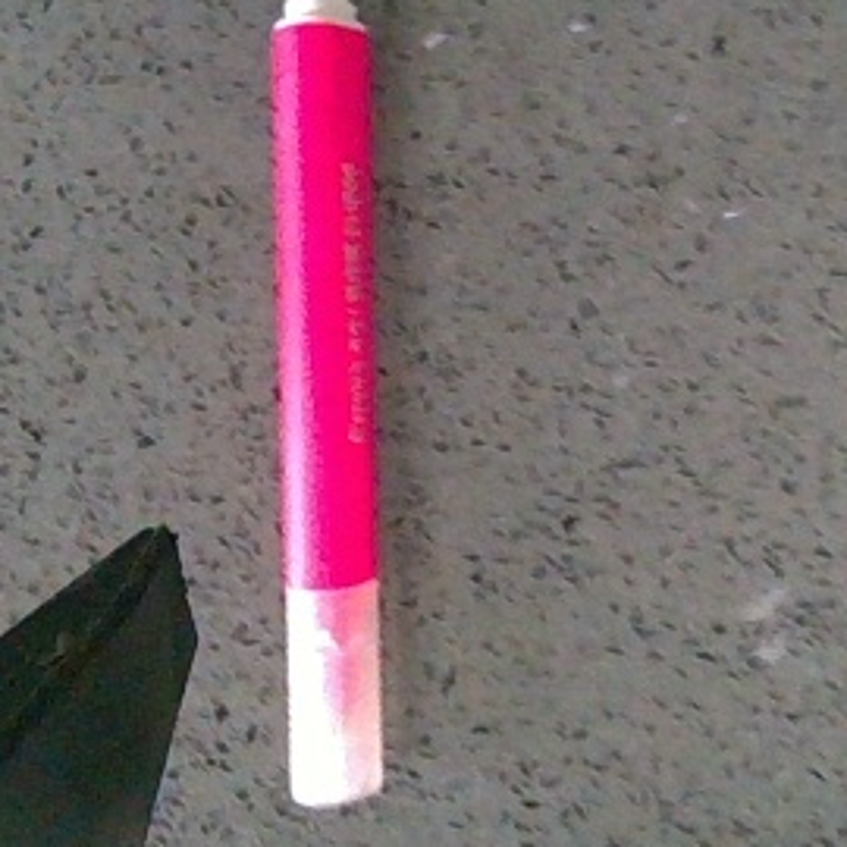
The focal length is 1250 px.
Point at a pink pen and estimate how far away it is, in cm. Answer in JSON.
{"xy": [318, 39], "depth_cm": 20.3}
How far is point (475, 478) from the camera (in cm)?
21.0
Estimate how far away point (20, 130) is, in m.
0.222
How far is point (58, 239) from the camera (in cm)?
22.1
